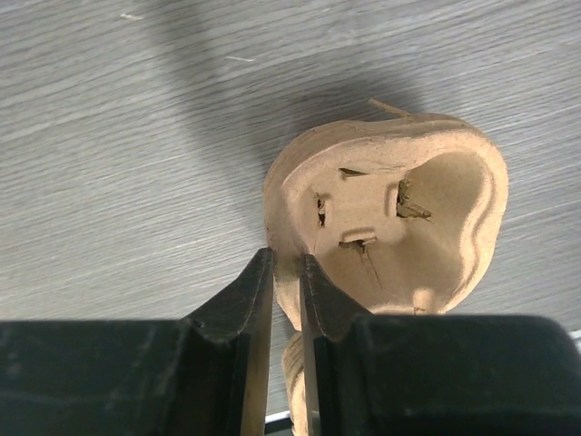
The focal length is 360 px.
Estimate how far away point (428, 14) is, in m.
0.163
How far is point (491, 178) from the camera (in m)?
0.140
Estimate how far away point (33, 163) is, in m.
0.173
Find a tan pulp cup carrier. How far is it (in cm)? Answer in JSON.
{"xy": [394, 202], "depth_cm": 18.7}
